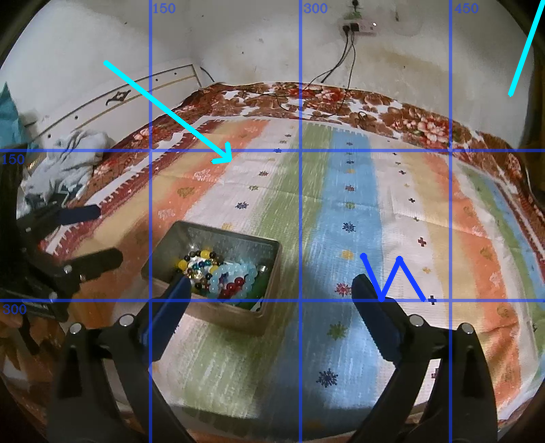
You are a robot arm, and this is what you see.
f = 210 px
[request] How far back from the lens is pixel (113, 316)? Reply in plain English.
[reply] It's about 20 centimetres away.
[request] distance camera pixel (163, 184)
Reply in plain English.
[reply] The camera is 44 centimetres from pixel (163, 184).
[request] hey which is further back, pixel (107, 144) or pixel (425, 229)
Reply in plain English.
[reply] My answer is pixel (107, 144).
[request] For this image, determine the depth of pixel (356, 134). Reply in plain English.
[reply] Looks like 62 centimetres.
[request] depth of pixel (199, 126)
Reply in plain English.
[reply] It's about 71 centimetres away.
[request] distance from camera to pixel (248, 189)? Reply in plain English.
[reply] Around 41 centimetres.
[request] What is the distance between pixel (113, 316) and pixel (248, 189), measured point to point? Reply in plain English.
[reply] Roughly 33 centimetres.
